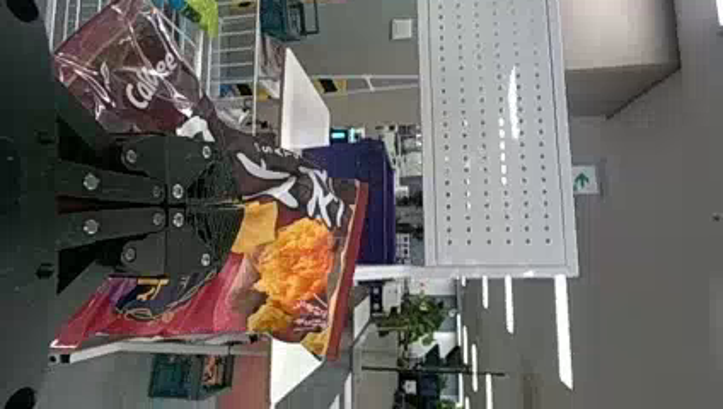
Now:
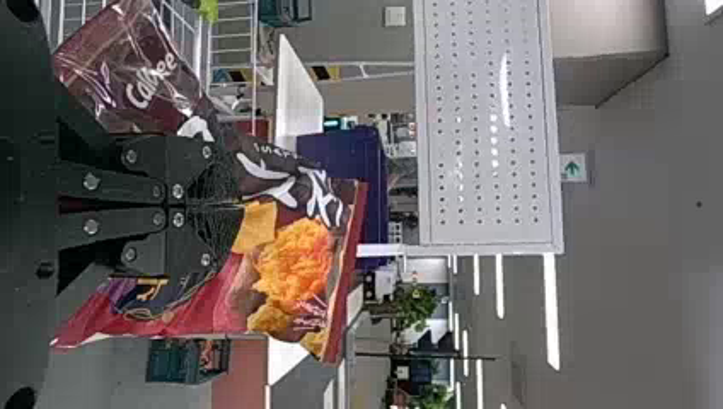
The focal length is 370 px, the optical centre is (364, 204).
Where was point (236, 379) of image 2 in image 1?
[239, 394]
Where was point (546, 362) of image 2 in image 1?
[558, 378]
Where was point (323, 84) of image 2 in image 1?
[329, 96]
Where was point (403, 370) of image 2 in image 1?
[411, 385]
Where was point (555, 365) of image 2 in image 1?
[567, 383]
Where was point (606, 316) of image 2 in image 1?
[620, 333]
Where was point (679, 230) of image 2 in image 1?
[696, 246]
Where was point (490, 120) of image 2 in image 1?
[499, 136]
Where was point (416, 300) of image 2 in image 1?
[423, 313]
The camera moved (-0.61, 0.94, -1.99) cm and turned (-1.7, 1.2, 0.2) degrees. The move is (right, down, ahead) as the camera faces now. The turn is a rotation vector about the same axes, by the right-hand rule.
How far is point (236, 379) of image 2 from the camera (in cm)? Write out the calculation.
Match in image 1: (239, 394)
Lens distortion: small
Corrected for the turn = (239, 394) rotated by (1.7, -1.2, -0.2) degrees = (233, 382)
Disparity in x = 233 - 236 = -3 px, too small to triangulate
Estimated depth: about 214.3 cm
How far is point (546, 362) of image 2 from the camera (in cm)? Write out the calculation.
Match in image 1: (558, 378)
Lens distortion: small
Corrected for the turn = (558, 378) rotated by (1.7, -1.2, -0.2) degrees = (546, 362)
Disparity in x = 546 - 546 = 0 px, too small to triangulate
Estimated depth: about 310.7 cm
